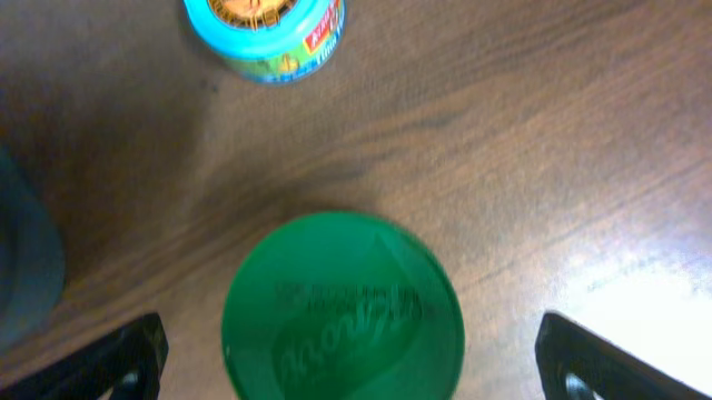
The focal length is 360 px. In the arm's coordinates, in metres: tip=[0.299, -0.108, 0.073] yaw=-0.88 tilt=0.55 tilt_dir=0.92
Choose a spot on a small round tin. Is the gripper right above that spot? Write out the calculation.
Small round tin: pixel (275, 37)
Spot straight below the gripper: (351, 331)
Error right in the picture ~ -0.044 m
Error up in the picture ~ 0.114 m
Picture right, in the arm's axes = (cos(yaw), sin(yaw)) = (cos(-0.88), sin(-0.88)) = (0.637, -0.771)
Picture up, in the arm's axes = (-sin(yaw), cos(yaw)) = (0.771, 0.637)
Move = error right * picture right + error up * picture up = -0.044 * (0.637, -0.771) + 0.114 * (0.771, 0.637) = (0.060, 0.107) m
New position = tip + move = (0.299, -0.108) + (0.060, 0.107) = (0.359, -0.001) m
Length of the move = sqrt(0.060**2 + 0.107**2) = 0.123 m
Lined up (within 0.02 m)? 0.123 >= 0.02, so no
